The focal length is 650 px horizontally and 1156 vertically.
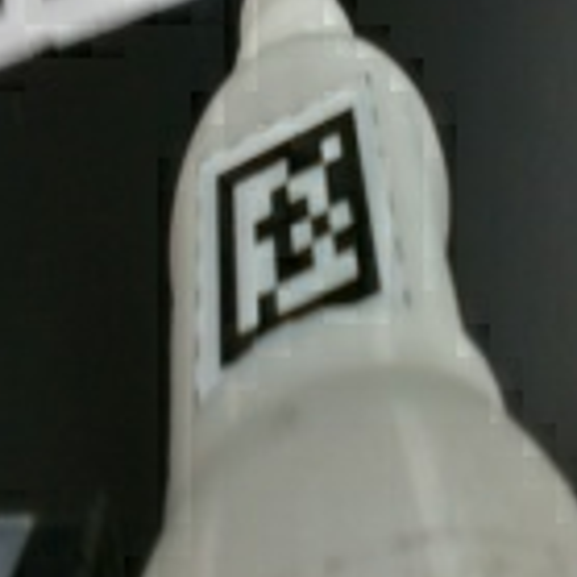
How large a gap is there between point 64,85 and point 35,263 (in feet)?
0.120

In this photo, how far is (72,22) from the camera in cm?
23.5

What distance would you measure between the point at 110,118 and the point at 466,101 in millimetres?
124

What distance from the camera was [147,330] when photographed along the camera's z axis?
0.723 ft

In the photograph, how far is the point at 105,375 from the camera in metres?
0.220

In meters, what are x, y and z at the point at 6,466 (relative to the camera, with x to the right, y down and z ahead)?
(-0.090, 0.032, 0.218)

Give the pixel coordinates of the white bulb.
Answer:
(296, 300)

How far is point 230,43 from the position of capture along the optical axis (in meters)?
0.231

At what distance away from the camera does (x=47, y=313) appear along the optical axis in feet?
0.732

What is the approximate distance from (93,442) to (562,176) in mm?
164

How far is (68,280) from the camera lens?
0.735 ft

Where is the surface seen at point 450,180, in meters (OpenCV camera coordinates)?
(0.056, -0.021, 0.221)

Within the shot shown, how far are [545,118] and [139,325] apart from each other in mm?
144

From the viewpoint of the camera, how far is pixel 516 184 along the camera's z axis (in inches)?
8.62

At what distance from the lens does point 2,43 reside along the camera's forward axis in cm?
23.6
